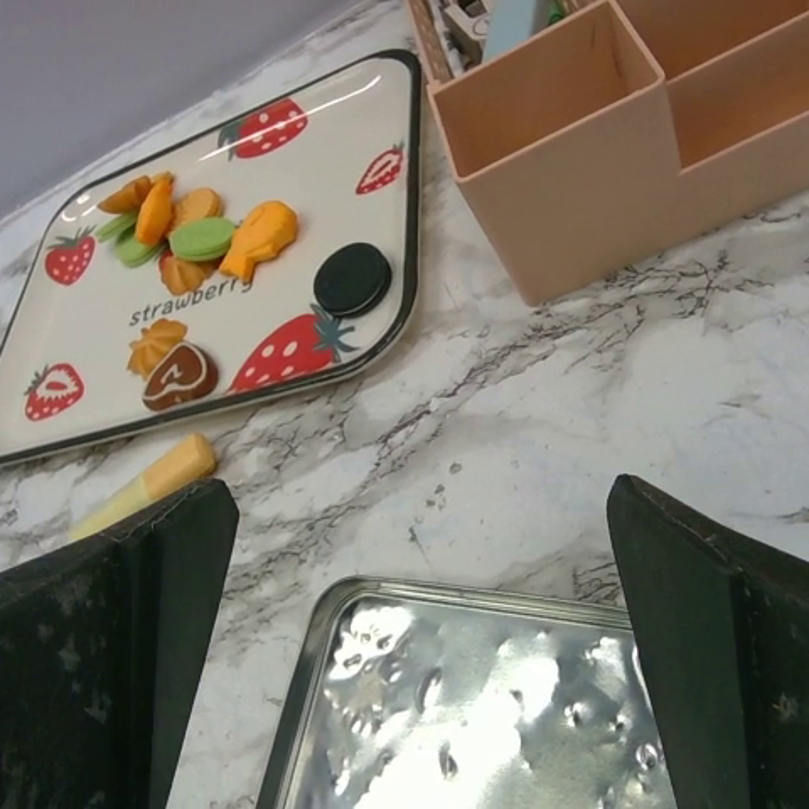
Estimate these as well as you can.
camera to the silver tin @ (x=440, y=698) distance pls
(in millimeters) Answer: approx. 256 millimeters
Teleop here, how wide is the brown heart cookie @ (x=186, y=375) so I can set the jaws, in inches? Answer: approx. 1.9 inches
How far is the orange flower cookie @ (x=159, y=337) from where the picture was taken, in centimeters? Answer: approx. 42.1 centimeters
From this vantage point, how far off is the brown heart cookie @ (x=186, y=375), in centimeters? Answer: approx. 39.3 centimeters
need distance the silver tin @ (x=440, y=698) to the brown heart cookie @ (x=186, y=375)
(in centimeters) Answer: approx. 24.4 centimeters
